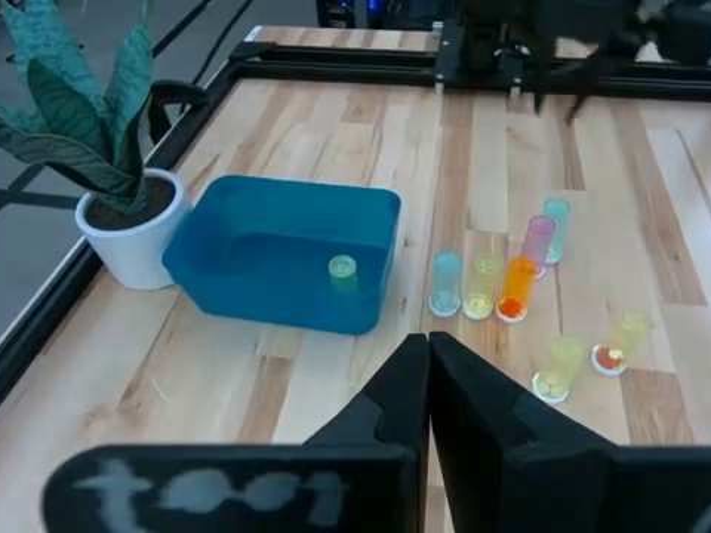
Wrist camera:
The surface at (536, 307) and the surface at (576, 125) sit about 12.6 inches from each other.
The surface at (187, 64) and the surface at (557, 277) sit about 108.4 inches from each other.
The surface at (547, 322) and the surface at (562, 222) sit about 3.6 inches from each other.
Seen from the camera, the surface at (547, 322) lies at a depth of 16.1 inches.
